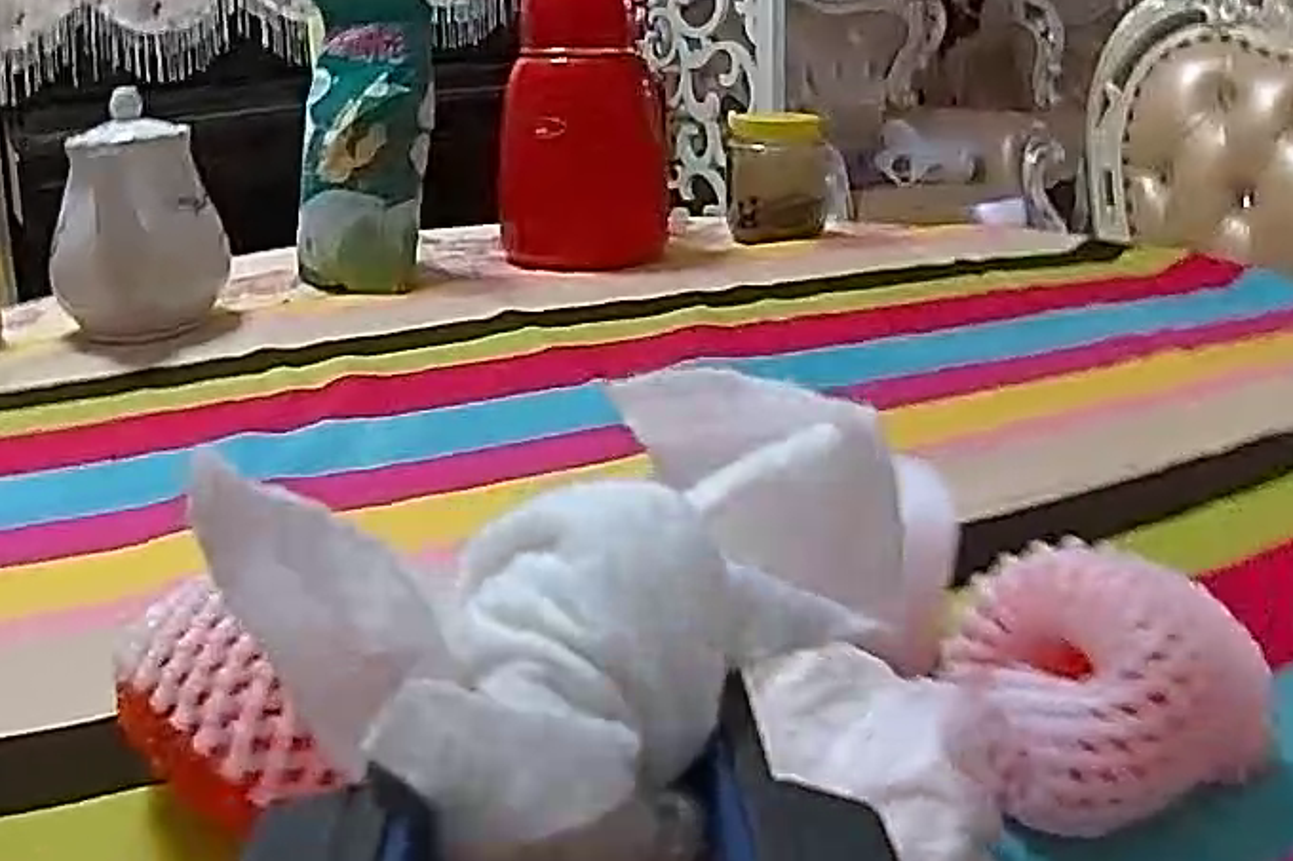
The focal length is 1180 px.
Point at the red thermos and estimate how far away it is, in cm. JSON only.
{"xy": [580, 149], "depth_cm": 89.9}
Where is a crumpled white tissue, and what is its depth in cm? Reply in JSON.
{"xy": [596, 633], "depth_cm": 10.3}
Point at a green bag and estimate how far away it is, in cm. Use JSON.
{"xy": [364, 156], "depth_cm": 84.6}
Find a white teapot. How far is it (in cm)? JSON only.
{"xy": [137, 248], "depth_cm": 72.2}
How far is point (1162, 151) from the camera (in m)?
1.351
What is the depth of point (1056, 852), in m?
0.274
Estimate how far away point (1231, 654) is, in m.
0.277
